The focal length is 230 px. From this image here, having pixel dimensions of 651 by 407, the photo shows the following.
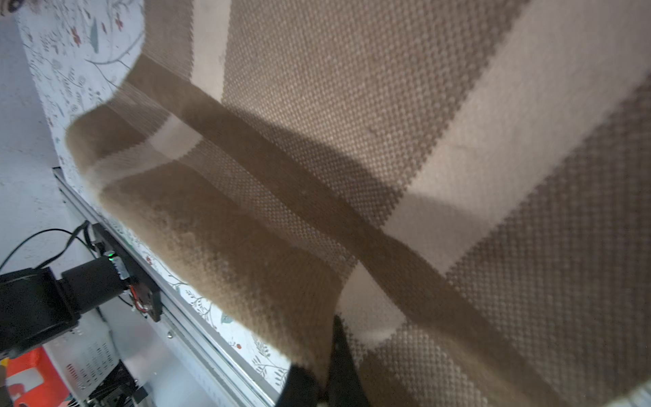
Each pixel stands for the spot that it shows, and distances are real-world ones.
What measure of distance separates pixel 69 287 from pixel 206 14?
0.396 metres

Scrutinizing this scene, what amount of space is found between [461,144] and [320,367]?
77 mm

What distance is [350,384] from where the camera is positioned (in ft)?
0.203

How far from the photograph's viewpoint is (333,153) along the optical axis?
0.094 meters

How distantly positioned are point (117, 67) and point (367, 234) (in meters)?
0.275

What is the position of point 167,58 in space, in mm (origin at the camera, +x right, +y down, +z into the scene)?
(-98, -84, 138)

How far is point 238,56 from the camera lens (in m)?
0.104

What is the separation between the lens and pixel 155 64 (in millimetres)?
150

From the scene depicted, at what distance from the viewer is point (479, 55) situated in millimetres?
62

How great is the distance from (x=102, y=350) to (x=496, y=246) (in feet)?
3.222

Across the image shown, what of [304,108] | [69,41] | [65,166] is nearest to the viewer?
[304,108]

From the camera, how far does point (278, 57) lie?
91 millimetres

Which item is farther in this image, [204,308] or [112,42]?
[204,308]

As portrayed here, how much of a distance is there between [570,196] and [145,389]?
36.63 inches

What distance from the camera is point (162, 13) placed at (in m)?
0.128

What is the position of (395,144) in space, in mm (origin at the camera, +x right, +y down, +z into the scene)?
(24, -19, 79)

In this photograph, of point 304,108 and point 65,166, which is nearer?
point 304,108

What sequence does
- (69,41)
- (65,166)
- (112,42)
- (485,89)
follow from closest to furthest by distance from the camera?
(485,89) → (112,42) → (69,41) → (65,166)

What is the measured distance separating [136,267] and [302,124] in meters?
0.378

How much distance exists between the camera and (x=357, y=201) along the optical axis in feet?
0.327

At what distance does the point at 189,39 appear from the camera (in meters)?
0.121

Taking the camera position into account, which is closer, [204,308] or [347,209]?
[347,209]

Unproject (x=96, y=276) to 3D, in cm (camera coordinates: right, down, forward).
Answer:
(-33.1, 9.7, 32.5)
